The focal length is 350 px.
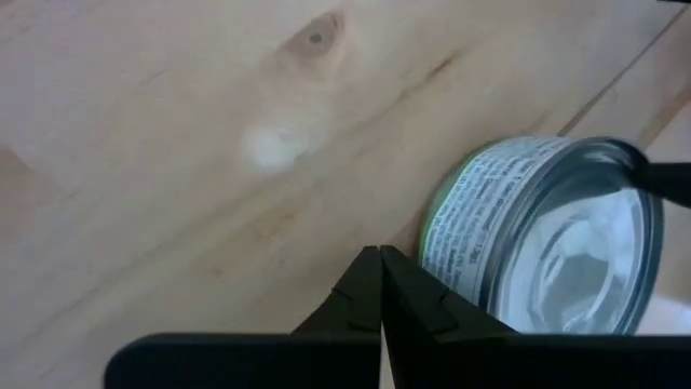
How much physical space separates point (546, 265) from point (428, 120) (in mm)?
58

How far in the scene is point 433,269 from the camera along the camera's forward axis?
0.339ft

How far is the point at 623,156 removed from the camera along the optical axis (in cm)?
10.9

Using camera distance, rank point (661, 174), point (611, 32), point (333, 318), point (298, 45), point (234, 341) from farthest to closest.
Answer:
point (611, 32) → point (661, 174) → point (298, 45) → point (333, 318) → point (234, 341)

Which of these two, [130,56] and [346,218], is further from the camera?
[346,218]

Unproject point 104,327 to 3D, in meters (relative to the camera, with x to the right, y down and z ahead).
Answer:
(-0.058, 0.031, 0.082)

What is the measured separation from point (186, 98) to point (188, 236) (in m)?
0.033

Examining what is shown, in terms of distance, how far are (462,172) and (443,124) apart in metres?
0.016

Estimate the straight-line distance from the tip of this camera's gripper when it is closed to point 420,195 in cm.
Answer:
2.4

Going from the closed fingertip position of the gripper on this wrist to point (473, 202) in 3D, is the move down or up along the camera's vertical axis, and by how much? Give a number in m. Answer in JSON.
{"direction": "up", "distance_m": 0.018}

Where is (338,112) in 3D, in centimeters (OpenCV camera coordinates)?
(-0.3, -2.3, 9.5)

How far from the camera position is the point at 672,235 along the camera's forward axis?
7.67 inches

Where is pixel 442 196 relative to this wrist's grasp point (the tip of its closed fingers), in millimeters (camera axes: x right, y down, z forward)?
(20, -20, 1)

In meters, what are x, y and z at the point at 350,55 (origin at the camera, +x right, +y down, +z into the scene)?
(0.000, -0.038, 0.093)

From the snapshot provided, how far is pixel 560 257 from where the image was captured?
0.361 feet

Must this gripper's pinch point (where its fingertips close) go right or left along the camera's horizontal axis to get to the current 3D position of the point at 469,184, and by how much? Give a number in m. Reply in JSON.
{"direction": "right", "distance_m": 0.026}

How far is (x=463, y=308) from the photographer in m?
0.067

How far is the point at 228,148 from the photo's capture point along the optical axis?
8.5cm

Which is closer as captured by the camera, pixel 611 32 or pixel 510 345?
pixel 510 345

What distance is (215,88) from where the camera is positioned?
81mm

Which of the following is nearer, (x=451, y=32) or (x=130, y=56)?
(x=130, y=56)

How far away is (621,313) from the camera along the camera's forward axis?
127 millimetres

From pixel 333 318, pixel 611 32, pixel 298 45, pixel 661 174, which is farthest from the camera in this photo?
pixel 611 32

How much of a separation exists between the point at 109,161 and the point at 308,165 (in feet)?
0.149

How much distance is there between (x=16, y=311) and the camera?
0.074 m

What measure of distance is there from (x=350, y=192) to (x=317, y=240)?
0.054 ft
